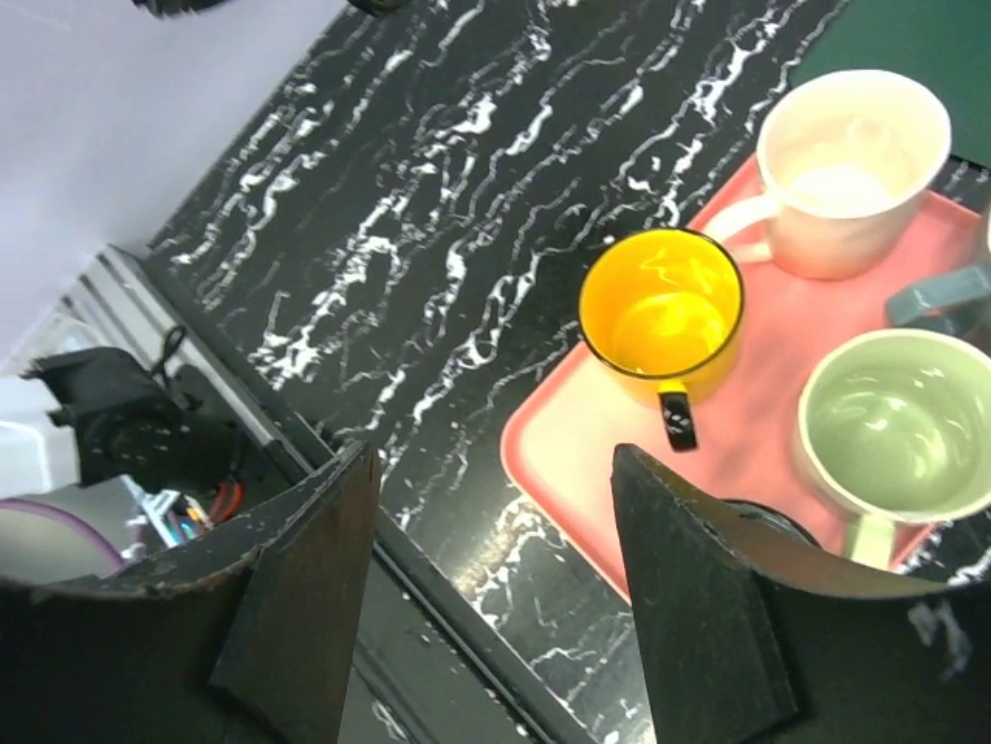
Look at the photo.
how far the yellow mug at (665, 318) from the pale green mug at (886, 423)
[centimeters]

14 cm

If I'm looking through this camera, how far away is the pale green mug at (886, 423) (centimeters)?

34 cm

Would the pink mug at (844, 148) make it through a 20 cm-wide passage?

Yes

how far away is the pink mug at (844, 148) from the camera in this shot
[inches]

14 in

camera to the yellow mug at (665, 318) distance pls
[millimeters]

400 mm

